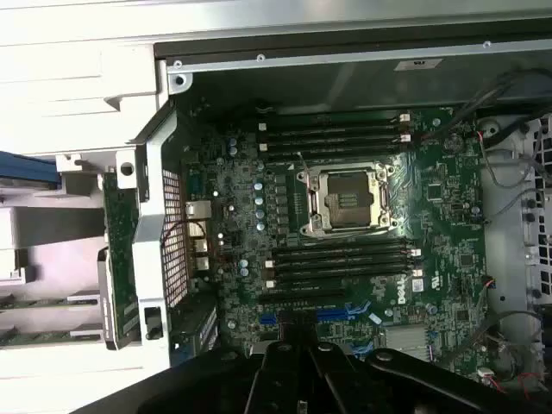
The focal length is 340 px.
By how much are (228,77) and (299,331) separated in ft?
0.546

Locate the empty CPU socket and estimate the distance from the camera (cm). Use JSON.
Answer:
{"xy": [345, 200], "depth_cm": 35.0}

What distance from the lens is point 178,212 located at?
0.293 m

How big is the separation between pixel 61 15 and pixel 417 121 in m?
0.316

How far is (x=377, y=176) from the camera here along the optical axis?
34.9 cm

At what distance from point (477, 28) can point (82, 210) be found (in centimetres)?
35.0

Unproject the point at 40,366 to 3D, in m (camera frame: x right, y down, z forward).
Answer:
(-0.258, 0.170, 0.369)

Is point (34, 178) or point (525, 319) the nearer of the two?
point (34, 178)

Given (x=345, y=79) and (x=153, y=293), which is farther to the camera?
(x=345, y=79)

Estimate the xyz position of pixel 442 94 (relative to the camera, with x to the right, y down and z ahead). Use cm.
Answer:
(15.9, -11.1, 32.0)

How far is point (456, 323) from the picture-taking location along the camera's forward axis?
355 millimetres

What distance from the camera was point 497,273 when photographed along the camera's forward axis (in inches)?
14.08

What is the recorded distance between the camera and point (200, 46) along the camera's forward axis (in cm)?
20.0

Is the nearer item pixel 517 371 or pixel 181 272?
pixel 181 272

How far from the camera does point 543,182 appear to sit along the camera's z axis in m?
0.345

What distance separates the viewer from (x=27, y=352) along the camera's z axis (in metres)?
0.368

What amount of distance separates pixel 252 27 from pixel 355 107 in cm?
17.3

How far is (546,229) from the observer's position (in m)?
0.339
